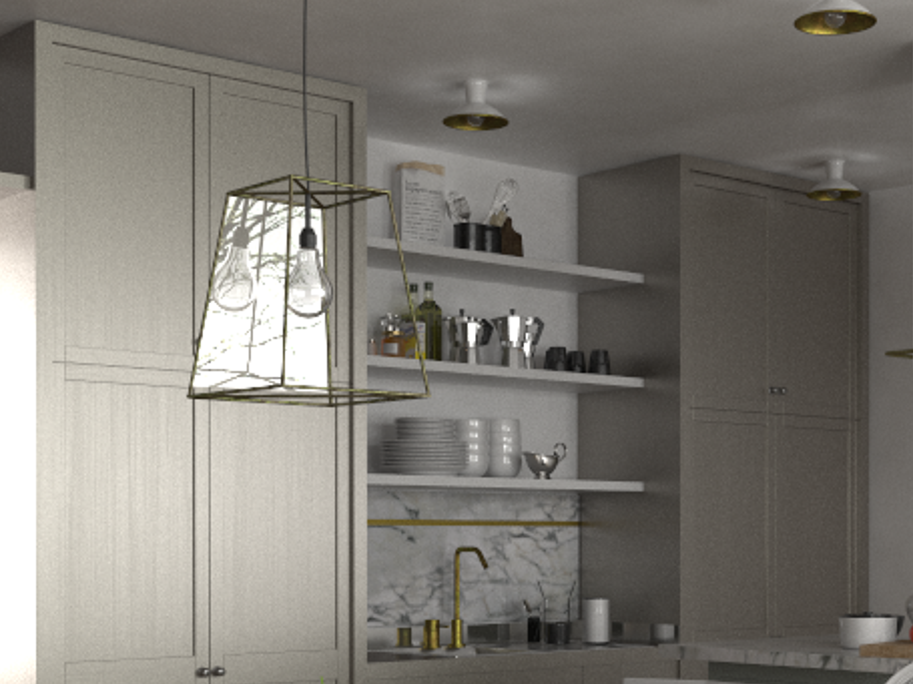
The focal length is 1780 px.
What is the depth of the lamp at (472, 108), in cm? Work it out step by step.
Edges: (442, 119), (508, 119)
Real size ≈ 19.5 cm
Size in pixels = 508 − 442 = 66 px
Distance = focal length × real size / size in pixels = 1780 × 19.5 / 66 = 525.9 cm
